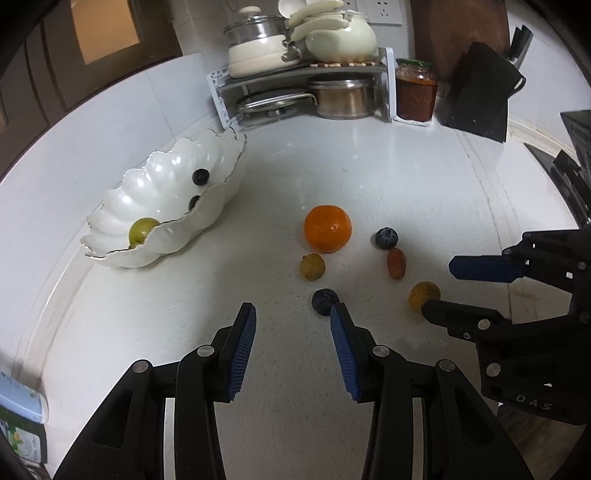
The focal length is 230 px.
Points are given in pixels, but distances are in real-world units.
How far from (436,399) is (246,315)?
89 millimetres

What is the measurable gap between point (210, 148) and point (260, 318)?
30.2 cm

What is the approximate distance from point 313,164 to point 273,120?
0.925 ft

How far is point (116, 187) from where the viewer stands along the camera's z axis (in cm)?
32.5

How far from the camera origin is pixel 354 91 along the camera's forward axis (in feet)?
1.22

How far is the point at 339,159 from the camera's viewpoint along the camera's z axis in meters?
0.32

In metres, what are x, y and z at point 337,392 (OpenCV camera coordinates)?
(0.032, 0.101, 0.138)

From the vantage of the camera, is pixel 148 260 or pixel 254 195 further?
pixel 254 195

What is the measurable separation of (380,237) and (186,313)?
0.660 feet

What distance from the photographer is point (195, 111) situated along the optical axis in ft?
1.48

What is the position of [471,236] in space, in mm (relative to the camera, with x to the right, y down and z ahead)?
(194, -15, 192)

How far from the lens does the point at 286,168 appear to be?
13.03 inches

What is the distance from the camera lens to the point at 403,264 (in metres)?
0.18

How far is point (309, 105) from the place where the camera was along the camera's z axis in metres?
0.55

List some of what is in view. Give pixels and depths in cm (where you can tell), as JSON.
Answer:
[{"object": "green fruit", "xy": [142, 230], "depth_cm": 22.4}, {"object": "brownish longan", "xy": [312, 267], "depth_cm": 19.0}, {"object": "rack", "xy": [389, 86], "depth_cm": 32.2}, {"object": "white scalloped bowl", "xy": [207, 207], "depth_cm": 21.7}, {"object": "black knife block", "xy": [480, 89]}, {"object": "reddish oval fruit", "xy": [396, 263], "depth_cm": 18.0}]

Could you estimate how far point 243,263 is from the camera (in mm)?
229

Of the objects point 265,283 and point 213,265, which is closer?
point 265,283

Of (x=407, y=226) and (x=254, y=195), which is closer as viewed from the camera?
(x=407, y=226)
